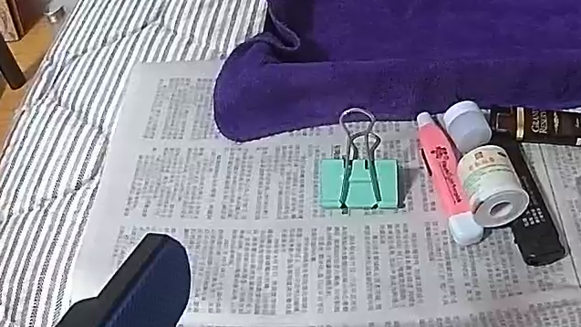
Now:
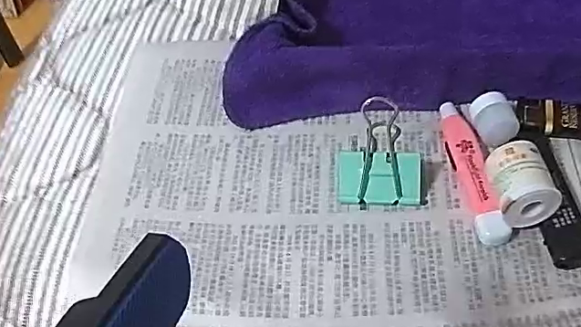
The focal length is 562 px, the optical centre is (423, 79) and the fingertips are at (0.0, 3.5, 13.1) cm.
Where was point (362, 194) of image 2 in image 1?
[343, 199]
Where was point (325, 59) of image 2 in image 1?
[308, 75]
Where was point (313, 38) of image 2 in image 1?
[297, 55]
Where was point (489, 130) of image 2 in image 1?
[462, 136]
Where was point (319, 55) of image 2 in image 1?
[303, 71]
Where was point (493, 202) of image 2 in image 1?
[465, 203]
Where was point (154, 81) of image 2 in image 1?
[150, 99]
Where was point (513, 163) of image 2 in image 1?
[482, 166]
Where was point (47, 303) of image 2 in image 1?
[53, 306]
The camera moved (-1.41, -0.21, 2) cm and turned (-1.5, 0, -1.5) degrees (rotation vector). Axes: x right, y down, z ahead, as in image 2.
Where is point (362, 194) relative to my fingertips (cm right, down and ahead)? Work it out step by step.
In image 1: (343, 199)
Lens distortion: too large to triangulate
Depth ~ 27.4 cm
Right of the camera ~ -3.1 cm
Down from the camera ~ 5.7 cm
From the fingertips = (right, down, depth) - fingertips = (-3.1, 5.7, 27.4) - (0.0, 3.5, 13.1) = (-3.1, 2.2, 14.3) cm
Between the fingers? no
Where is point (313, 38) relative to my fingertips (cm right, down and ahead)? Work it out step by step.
In image 1: (297, 55)
Lens distortion: too large to triangulate
Depth ~ 33.0 cm
Right of the camera = (x - centre x) * depth / focal length = (313 - 423) * 33.0 / 562 = -6.5 cm
Down from the camera = (y - centre y) * depth / focal length = (38 - 79) * 33.0 / 562 = -2.4 cm
From the fingertips = (right, down, depth) - fingertips = (-6.5, -2.4, 33.0) - (0.0, 3.5, 13.1) = (-6.5, -5.9, 19.9) cm
Between the fingers? no
